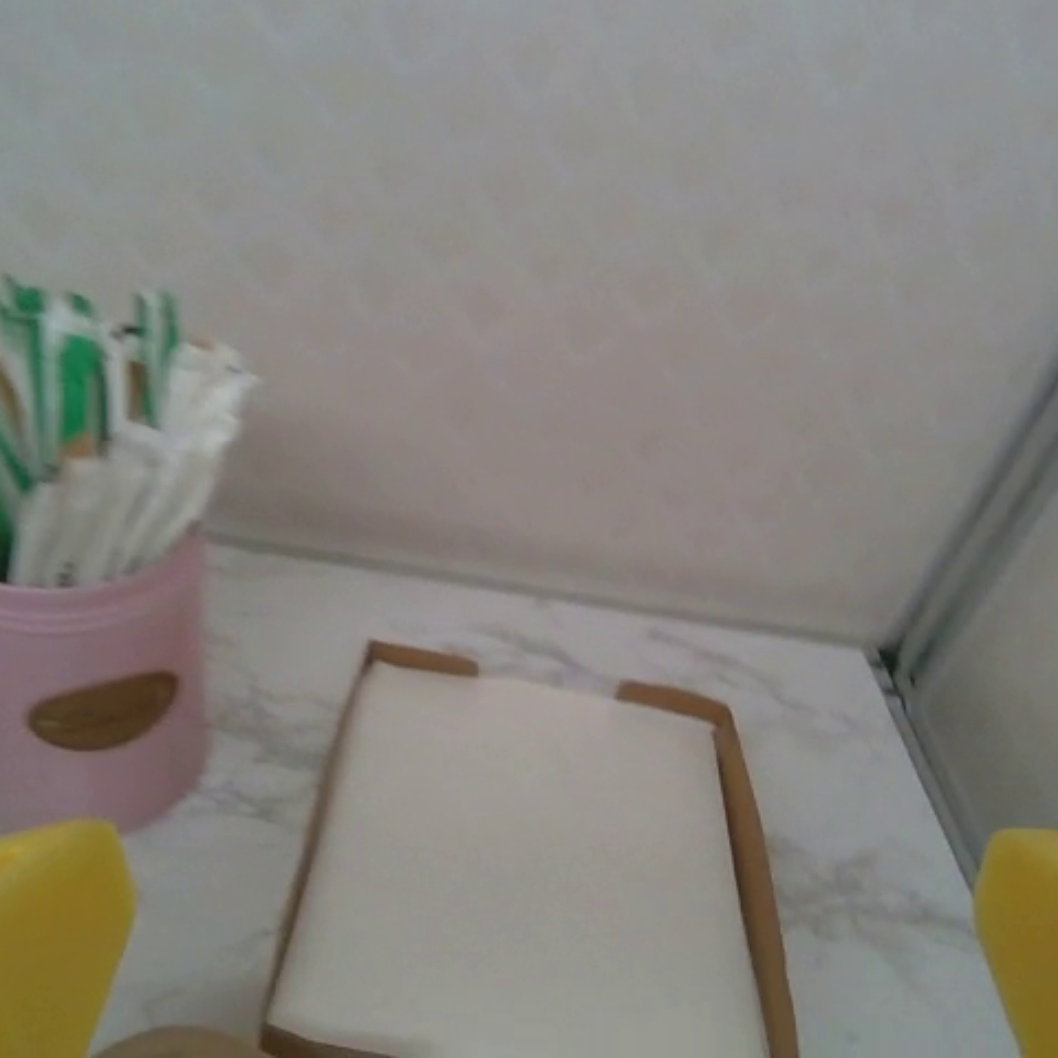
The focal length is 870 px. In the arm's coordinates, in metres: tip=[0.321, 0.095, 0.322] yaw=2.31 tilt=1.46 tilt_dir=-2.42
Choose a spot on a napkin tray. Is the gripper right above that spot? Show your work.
Napkin tray: pixel (527, 882)
Going straight down, the gripper lands: below the image
Error right in the image ≈ 0.041 m
Error up in the image ≈ 0.185 m
Image right, in the arm's axes = (cos(yaw), sin(yaw)) = (cos(2.31), sin(2.31)) = (-0.674, 0.739)
Image up, in the arm's axes = (-sin(yaw), cos(yaw)) = (-0.739, -0.674)
Move = error right * image right + error up * image up = 0.041 * (-0.674, 0.739) + 0.185 * (-0.739, -0.674) = (-0.164, -0.094) m
Goal = tip + move = (0.321, 0.095) + (-0.164, -0.094) = (0.157, 0.001) m
Distance to move = sqrt((-0.164)^2 + (-0.094)^2) = 0.189 m
Lined up (within 0.02 m)? 0.189 >= 0.02, so no
